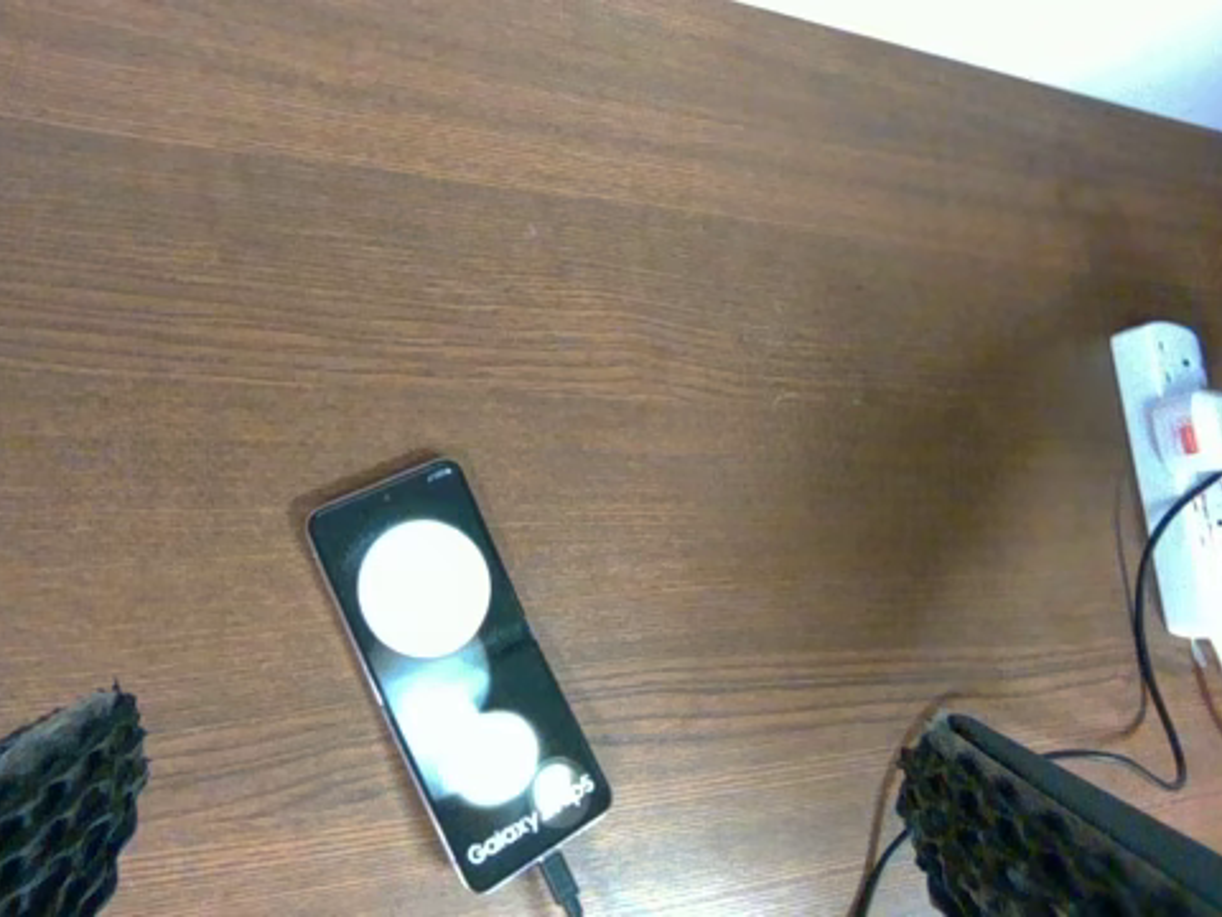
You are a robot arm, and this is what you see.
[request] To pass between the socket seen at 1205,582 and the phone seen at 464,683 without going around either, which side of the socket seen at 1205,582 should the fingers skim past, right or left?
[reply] left
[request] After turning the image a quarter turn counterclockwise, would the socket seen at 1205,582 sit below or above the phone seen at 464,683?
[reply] above
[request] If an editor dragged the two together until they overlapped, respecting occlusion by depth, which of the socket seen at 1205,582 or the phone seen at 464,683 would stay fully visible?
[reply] the phone
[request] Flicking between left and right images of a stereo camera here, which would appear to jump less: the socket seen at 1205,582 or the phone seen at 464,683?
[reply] the socket
